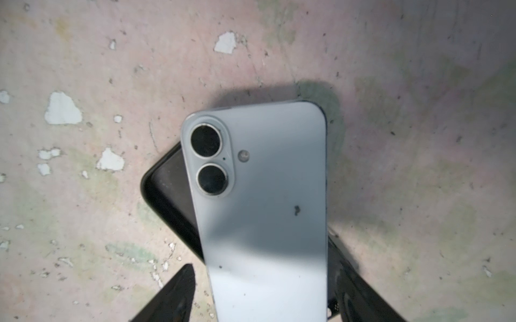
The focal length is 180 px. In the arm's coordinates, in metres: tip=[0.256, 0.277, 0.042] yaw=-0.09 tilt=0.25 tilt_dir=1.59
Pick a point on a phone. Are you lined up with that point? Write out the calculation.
Phone: at (255, 149)
Going straight down, the gripper lands at: (260, 270)
Gap right in the image ~ -0.001 m
Gap up in the image ~ 0.060 m
Image right, in the arm's axes = (cos(yaw), sin(yaw)) = (cos(-0.09), sin(-0.09)) = (0.996, -0.090)
Image up, in the arm's axes = (-sin(yaw), cos(yaw)) = (0.090, 0.996)
Move = gap right * image right + gap up * image up = -0.001 * (0.996, -0.090) + 0.060 * (0.090, 0.996) = (0.004, 0.060) m
Target = tip + move = (0.256, 0.277) + (0.004, 0.060) = (0.260, 0.337) m
Length of the move = sqrt(0.004**2 + 0.060**2) = 0.060 m
Lined up (within 0.02 m)? 0.060 >= 0.02, so no
